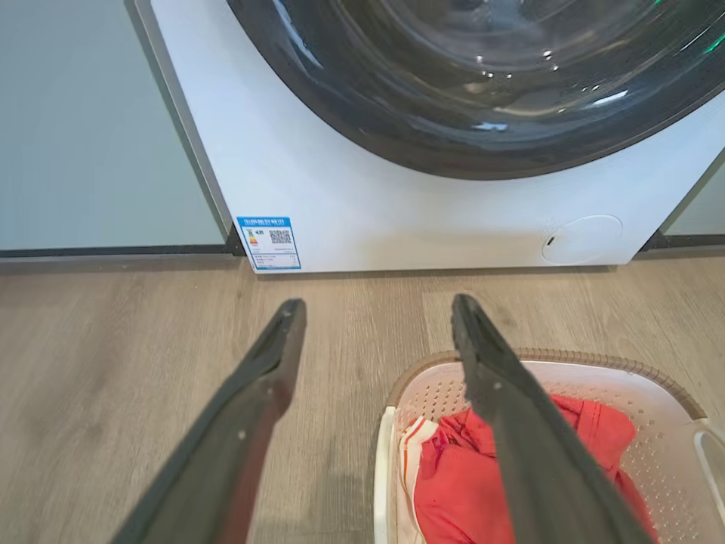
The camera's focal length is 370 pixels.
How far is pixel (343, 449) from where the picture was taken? 0.447 metres
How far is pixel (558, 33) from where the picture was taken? 0.307 metres
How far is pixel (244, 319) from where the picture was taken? 0.566 metres
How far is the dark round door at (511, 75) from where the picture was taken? 0.324 metres
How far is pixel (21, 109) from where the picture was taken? 0.366 metres
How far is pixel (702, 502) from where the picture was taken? 0.289 metres
